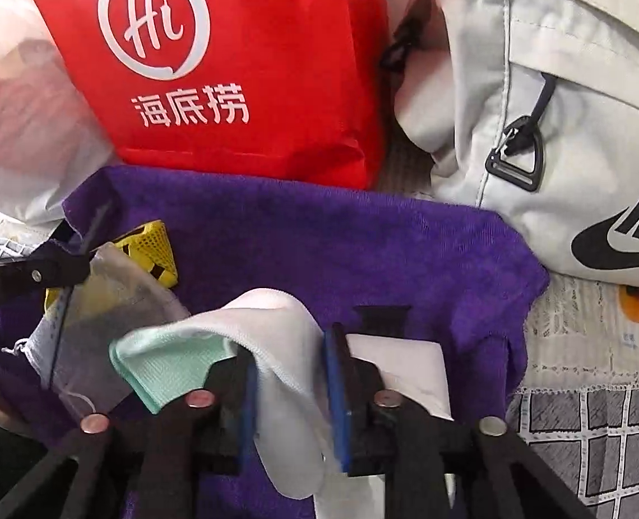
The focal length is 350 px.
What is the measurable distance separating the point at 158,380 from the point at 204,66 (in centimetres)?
16.8

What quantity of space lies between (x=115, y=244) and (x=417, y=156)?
0.790 ft

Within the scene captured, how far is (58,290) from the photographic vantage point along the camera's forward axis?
0.590 feet

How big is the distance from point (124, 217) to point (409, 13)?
275mm

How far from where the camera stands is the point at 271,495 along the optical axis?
0.455ft

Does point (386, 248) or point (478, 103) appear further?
point (386, 248)

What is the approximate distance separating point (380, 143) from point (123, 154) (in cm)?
22.1

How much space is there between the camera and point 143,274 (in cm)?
19.4

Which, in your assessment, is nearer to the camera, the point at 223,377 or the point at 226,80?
the point at 223,377

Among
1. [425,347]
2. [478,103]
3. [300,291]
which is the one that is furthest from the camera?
[300,291]

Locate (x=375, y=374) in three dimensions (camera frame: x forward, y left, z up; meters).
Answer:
(0.097, -0.017, -0.034)

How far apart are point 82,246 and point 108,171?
0.080 meters

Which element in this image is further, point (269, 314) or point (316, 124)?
point (316, 124)

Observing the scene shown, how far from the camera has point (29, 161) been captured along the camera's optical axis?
0.221 meters

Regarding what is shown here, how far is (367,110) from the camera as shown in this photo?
19.0 cm

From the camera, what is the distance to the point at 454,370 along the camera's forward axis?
0.523 ft

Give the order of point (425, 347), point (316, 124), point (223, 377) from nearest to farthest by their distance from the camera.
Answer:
point (223, 377), point (425, 347), point (316, 124)

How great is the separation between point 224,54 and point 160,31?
0.044m

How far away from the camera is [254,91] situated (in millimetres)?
176

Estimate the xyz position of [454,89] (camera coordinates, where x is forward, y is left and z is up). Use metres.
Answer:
(0.163, -0.076, 0.091)

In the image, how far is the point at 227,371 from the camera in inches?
3.63

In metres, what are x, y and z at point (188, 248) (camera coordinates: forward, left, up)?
(0.236, 0.094, 0.007)

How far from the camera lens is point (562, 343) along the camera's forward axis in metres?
0.167
